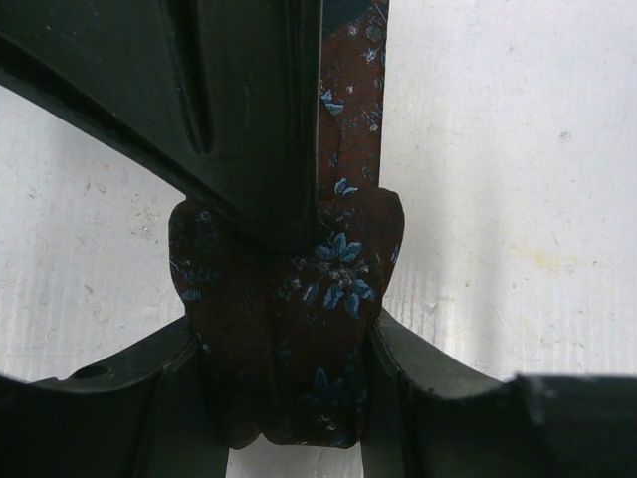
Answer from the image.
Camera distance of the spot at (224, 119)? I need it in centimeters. Its depth is about 7.9 cm.
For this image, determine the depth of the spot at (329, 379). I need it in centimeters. I'd say 10.8 cm.
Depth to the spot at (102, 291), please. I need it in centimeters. Around 15.3 cm.
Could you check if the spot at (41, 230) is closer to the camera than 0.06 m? no
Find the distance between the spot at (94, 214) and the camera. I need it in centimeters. Somewhere near 15.6 cm.
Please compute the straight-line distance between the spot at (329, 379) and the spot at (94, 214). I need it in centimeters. Approximately 10.8 cm.
